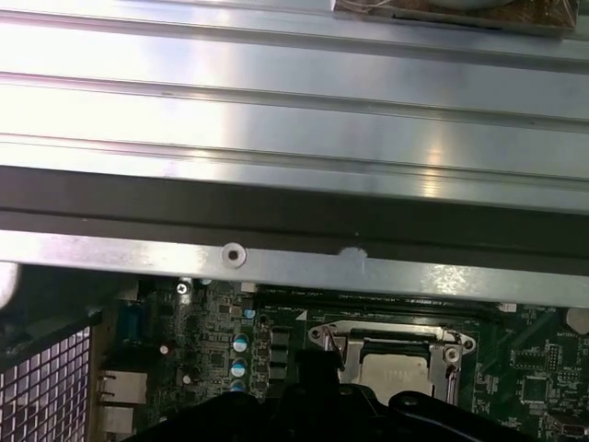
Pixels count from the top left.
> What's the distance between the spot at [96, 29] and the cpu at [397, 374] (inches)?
11.2
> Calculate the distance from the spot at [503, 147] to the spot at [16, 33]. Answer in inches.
12.8
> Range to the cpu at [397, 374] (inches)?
8.5
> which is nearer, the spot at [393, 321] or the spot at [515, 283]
spot at [515, 283]
